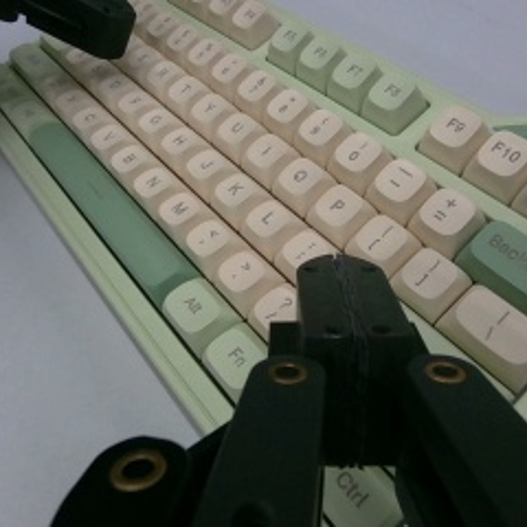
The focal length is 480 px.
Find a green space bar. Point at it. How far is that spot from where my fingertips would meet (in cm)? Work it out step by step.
Where the fingertips would meet: at (331, 291), depth ≈ 11.2 cm
Green space bar: at (150, 258), depth ≈ 16.3 cm
Forward = object depth - fingertip depth = 16.3 - 11.2 = 5.1 cm
Right of the fingertips ≈ -5.8 cm
Down from the fingertips ≈ -0.8 cm
Straight-line distance = sqrt(forward^2 + right^2 + down^2) = sqrt(5.1^2 + (-5.8)^2 + (-0.8)^2) = 7.8 cm
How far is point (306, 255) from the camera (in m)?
0.150
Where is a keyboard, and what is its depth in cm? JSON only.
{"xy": [244, 150], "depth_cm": 18.1}
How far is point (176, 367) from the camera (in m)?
0.145
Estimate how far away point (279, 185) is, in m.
0.168
